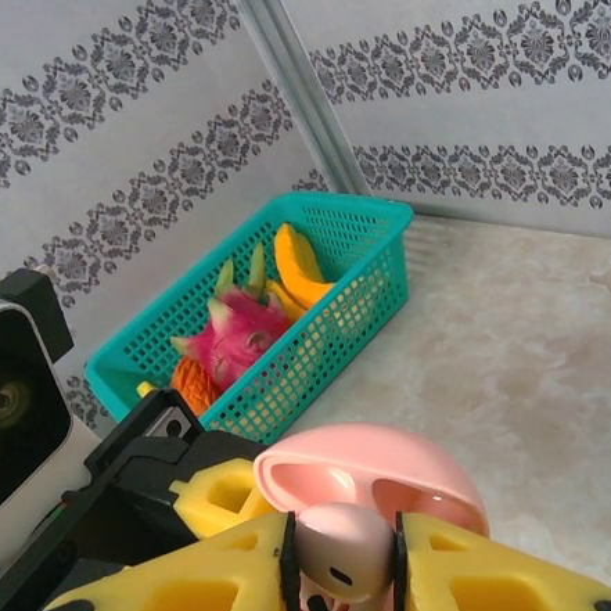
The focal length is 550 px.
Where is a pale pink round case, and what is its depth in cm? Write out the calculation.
Pixel: (378, 467)
Edges: (257, 459), (474, 487)
Apparent size = √((474 − 257)² + (487 − 459)²) = 219 px
Actual size ≈ 4.2 cm
Distance = focal length × actual size / apparent size = 550 × 4.2 / 219 = 10.5 cm
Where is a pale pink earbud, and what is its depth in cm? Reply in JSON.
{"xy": [345, 543], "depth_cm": 8.5}
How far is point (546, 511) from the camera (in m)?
0.391
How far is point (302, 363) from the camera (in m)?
0.540
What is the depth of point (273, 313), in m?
0.593
